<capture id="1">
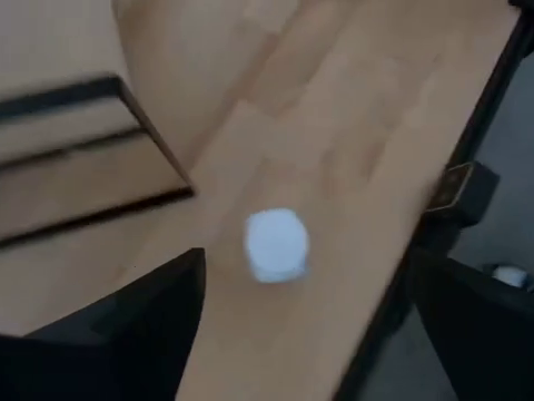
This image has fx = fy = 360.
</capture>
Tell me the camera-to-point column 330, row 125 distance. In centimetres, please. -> approximately 33.7 centimetres
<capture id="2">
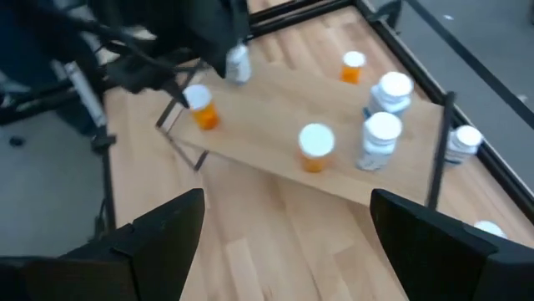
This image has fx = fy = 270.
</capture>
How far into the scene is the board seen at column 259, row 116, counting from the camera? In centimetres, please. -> approximately 44.9 centimetres
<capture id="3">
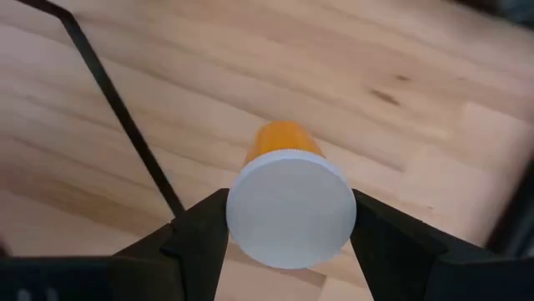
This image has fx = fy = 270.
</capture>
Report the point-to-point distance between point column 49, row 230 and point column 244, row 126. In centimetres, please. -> approximately 20.9 centimetres
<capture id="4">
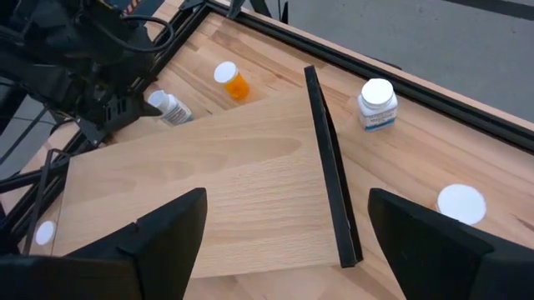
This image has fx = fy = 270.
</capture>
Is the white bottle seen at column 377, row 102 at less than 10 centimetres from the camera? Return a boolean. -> false
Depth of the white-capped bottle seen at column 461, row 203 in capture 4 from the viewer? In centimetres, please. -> approximately 29.4 centimetres
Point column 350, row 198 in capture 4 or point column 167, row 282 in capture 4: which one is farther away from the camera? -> point column 350, row 198 in capture 4
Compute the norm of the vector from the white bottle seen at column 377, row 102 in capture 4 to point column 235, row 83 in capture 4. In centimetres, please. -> approximately 25.3 centimetres
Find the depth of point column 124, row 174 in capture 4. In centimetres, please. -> approximately 37.6 centimetres
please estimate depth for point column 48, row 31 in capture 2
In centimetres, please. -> approximately 55.0 centimetres
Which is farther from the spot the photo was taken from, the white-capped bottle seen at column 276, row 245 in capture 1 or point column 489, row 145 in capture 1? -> point column 489, row 145 in capture 1
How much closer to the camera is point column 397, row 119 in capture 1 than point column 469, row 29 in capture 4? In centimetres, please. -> 92.3 centimetres
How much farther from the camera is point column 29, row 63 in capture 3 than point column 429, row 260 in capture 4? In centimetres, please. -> 15.3 centimetres
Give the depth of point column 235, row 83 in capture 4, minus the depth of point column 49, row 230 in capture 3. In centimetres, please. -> 24.3 centimetres
